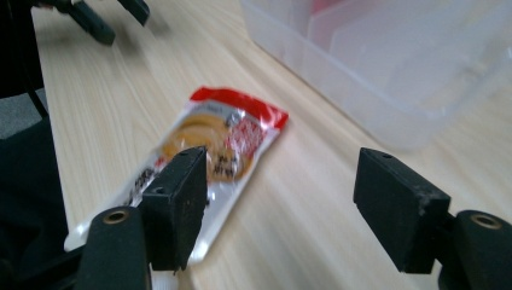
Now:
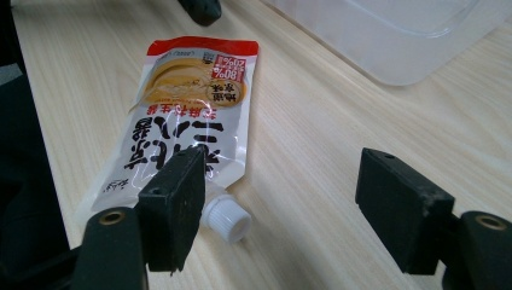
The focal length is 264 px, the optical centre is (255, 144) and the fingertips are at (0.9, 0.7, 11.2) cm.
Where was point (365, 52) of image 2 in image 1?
[369, 117]
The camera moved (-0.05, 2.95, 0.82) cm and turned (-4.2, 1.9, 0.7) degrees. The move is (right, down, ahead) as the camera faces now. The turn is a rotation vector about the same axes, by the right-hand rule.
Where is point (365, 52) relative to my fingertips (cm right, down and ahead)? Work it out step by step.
Match in image 1: (369, 117)
Lens distortion: small
Without the rotation = (369, 117) rotated by (4.2, -1.9, -0.7) degrees = (359, 96)
Parallax in y = 96 − 52 = 44 px
Pixels from centre = 96 − 144 = -48 px
Depth = (focal length × move down − pixels from centre × move ahead) ÷ parallax = (264 × 2.95 − (-48) × 0.82) ÷ 44 = (778.8 − (-39.36)) ÷ 44 = 818.16 ÷ 44 = 18.6 cm
Right of the camera = (x − centre x) × depth ÷ focal length = (365 − 255) × 18.6 ÷ 264 = 7.8 cm
Down from the camera = (y − centre y) × depth ÷ focal length = (52 − 144) × 18.6 ÷ 264 = -6.5 cm
From the fingertips = (right, down, depth) − fingertips = (7.8, -6.5, 18.6) − (0.9, 0.7, 11.2) = (6.9, -7.2, 7.4) cm
Would closing now pinch that exact spot? no
